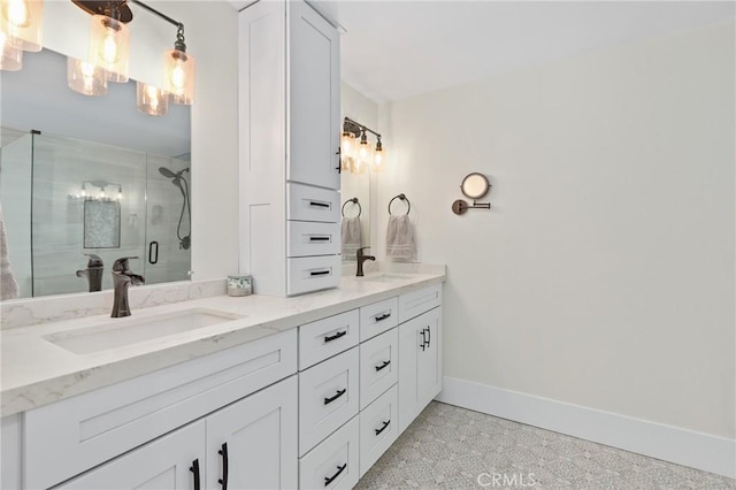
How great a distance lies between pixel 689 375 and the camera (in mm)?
1908

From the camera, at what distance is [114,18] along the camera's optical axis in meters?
1.16

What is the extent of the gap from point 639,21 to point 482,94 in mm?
896

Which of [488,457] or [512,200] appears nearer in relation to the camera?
[488,457]

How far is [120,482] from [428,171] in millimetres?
2414

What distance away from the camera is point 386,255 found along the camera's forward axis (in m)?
2.80

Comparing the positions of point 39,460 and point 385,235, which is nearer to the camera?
point 39,460

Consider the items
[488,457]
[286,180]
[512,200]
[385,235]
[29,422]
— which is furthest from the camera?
[385,235]

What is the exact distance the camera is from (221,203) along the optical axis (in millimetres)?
1662

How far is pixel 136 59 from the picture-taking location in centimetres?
136

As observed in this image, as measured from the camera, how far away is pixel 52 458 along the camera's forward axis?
0.67m

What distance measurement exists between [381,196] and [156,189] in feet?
5.79

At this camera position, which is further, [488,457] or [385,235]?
[385,235]

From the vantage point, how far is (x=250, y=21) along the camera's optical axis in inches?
66.9

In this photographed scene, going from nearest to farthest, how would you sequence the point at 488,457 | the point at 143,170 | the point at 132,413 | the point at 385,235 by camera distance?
1. the point at 132,413
2. the point at 143,170
3. the point at 488,457
4. the point at 385,235

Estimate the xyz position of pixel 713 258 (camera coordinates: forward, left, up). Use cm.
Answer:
(186, -183, -7)

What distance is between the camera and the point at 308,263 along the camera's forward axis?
1.71 meters

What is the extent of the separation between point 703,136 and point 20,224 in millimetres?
3008

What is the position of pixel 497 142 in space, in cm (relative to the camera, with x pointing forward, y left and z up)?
(243, -90, 71)

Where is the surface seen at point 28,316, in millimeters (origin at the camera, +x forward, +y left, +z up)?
(1079, 1047, -221)

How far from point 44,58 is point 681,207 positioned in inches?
114

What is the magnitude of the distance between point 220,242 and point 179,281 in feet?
0.84

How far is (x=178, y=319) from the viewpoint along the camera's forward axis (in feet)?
4.37
